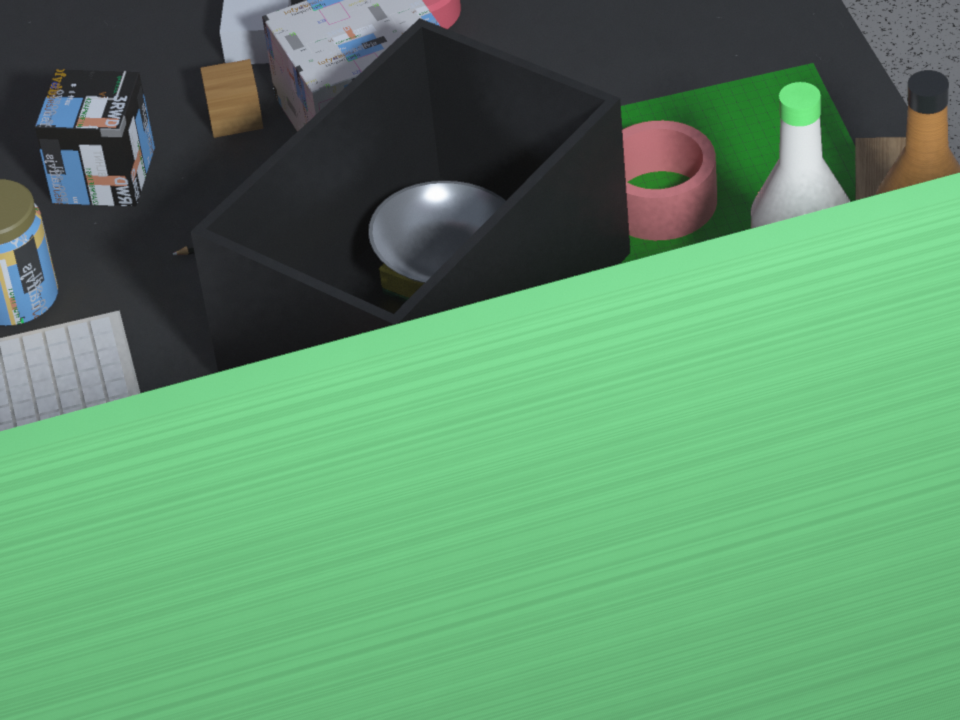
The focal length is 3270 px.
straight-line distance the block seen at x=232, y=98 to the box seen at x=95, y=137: 0.5ft
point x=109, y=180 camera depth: 9.2ft
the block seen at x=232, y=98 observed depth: 9.3ft
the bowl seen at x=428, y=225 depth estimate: 8.9ft
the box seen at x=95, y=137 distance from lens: 9.1ft
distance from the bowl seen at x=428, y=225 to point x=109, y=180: 1.0ft
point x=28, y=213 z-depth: 8.7ft
